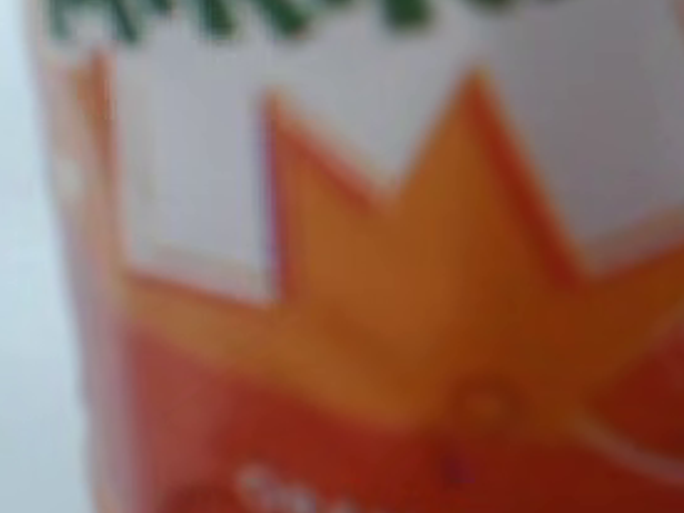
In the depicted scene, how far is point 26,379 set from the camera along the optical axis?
292 mm

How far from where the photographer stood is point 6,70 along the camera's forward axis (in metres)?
0.449

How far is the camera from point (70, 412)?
0.283m

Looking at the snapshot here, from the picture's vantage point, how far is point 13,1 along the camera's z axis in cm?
51.1

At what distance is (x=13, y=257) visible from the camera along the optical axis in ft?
1.109

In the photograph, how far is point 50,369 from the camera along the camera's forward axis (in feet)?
0.968
